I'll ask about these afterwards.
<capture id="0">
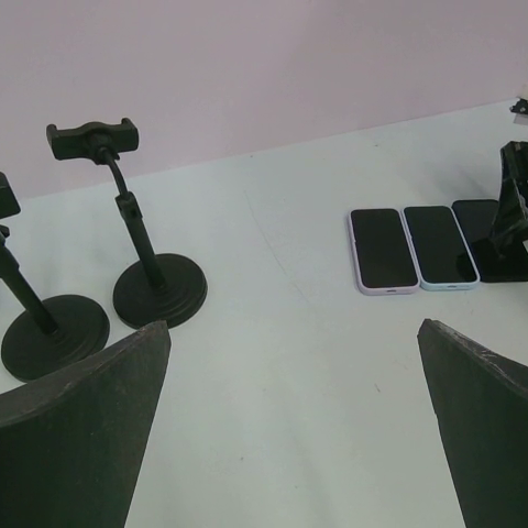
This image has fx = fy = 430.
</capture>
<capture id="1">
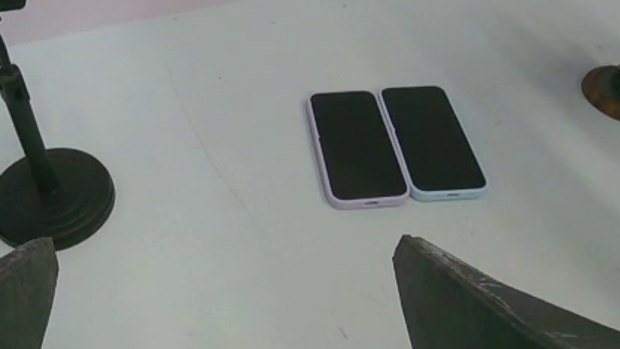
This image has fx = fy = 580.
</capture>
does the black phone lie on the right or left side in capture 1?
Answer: right
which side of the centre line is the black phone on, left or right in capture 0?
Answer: right
